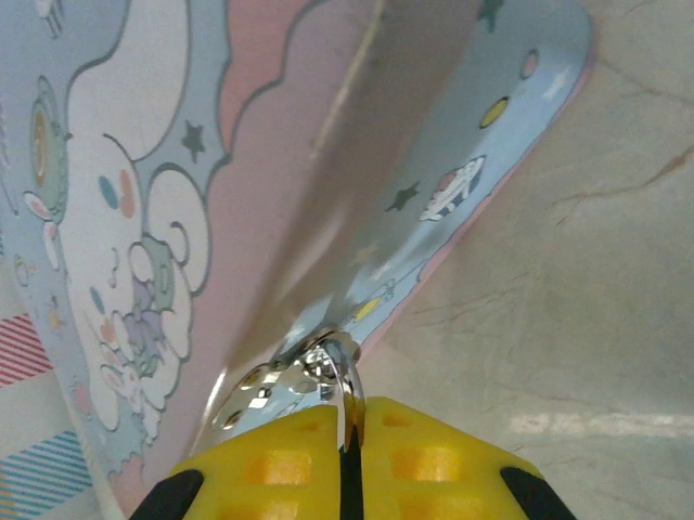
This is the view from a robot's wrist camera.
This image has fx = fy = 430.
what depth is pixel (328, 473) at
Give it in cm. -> That's 6.2 centimeters.
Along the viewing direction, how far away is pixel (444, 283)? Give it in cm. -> I'd estimate 12.4 centimeters.
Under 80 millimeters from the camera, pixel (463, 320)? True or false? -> false
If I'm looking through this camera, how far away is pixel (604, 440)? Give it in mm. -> Roughly 103 millimeters.
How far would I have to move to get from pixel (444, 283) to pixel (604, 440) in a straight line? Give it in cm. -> ~5.5 centimeters
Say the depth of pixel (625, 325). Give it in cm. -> Approximately 9.4 centimeters.
